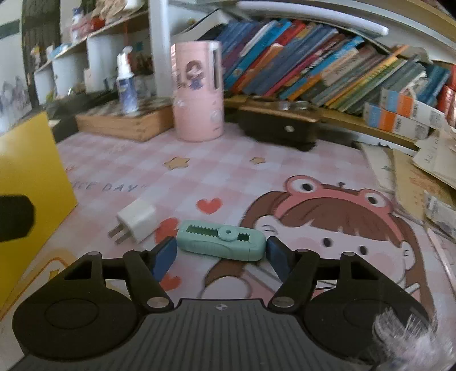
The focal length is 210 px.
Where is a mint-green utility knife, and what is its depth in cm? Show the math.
Position in the image: (221, 241)
Edge pixels: (218, 257), (223, 224)
Size in the image = sqrt((223 - 218)^2 + (257 - 224)^2) = 33 px
Real size: about 2.3 cm
Depth = focal length * real size / size in the image = 210 * 2.3 / 33 = 14.6 cm
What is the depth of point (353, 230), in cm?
17.4
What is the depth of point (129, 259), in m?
0.082
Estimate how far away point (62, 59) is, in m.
0.703
